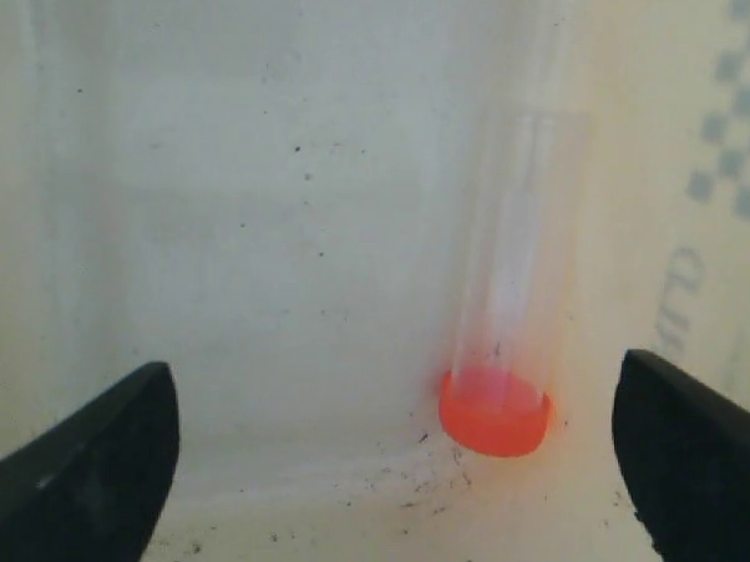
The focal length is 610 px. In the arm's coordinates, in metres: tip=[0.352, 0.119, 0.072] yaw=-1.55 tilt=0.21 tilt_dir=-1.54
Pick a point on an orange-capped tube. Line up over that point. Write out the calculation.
Orange-capped tube: at (498, 414)
Going straight down, the gripper lands at: (344, 261)
Error right in the image ≈ 0.046 m
Error up in the image ≈ -0.046 m
Image right, in the arm's axes = (cos(yaw), sin(yaw)) = (cos(-1.55), sin(-1.55)) = (0.021, -1.000)
Image up, in the arm's axes = (-sin(yaw), cos(yaw)) = (1.000, 0.021)
Move = error right × image right + error up × image up = 0.046 × (0.021, -1.000) + (-0.046) × (1.000, 0.021) = (-0.045, -0.047) m
New position = tip + move = (0.352, 0.119) + (-0.045, -0.047) = (0.307, 0.072) m
Distance to move = √((-0.045)² + (-0.047)²) = 0.065 m
Lined up before moving (within 0.02 m)? 0.065 ≥ 0.02, so no
